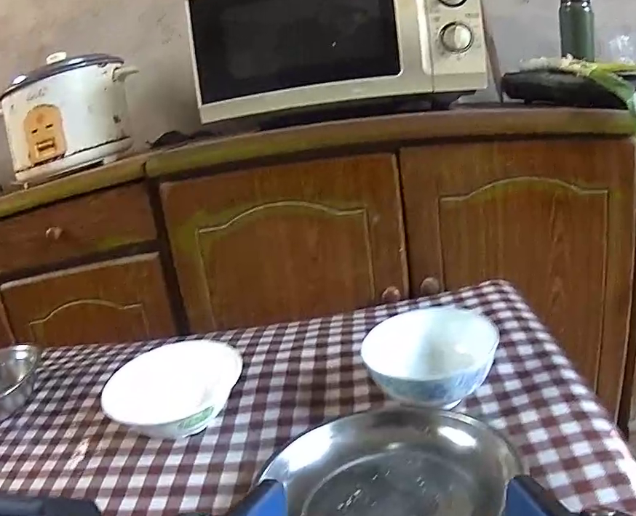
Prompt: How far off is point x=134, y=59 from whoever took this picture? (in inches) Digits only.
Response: 50.2

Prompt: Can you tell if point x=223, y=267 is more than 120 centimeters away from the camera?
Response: No.

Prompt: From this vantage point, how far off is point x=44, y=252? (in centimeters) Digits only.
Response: 91.7

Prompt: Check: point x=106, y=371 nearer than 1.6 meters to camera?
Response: Yes.

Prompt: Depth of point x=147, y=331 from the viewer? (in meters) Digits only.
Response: 0.938

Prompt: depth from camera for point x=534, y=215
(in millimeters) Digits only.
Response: 784

